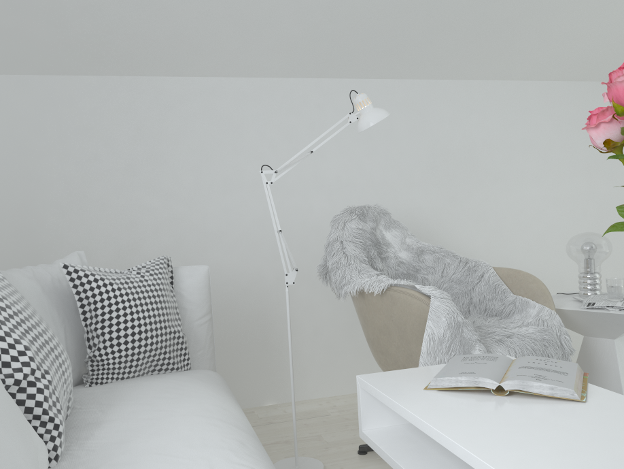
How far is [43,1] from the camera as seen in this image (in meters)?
2.39

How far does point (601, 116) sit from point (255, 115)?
7.38 ft

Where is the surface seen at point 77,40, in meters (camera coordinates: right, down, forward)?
(-1.00, -0.83, 2.58)

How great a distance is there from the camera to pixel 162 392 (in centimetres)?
166

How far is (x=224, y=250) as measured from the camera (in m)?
2.93

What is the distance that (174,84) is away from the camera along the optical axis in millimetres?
2858

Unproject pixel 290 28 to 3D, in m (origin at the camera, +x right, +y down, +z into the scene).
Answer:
(-0.10, -0.93, 2.75)

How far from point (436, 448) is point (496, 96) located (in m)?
2.43

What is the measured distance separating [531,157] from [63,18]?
8.13ft

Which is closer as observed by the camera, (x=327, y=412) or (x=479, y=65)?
(x=327, y=412)

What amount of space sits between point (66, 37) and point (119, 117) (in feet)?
1.33

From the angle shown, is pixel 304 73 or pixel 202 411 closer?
pixel 202 411

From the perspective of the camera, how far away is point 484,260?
131 inches

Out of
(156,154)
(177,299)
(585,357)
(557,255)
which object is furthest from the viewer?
(557,255)

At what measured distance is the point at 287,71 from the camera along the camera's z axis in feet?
9.75

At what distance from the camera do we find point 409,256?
8.46 feet

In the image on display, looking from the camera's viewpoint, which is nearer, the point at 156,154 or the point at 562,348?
the point at 562,348

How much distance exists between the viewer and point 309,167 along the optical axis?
305 centimetres

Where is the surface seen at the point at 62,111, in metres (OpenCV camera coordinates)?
(-1.12, -0.56, 2.72)

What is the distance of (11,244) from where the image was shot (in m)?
2.67

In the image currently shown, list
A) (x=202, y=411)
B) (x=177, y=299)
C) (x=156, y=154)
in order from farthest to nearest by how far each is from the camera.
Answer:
(x=156, y=154) > (x=177, y=299) > (x=202, y=411)

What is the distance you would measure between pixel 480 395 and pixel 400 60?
213 cm

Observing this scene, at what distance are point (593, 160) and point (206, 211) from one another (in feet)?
7.40
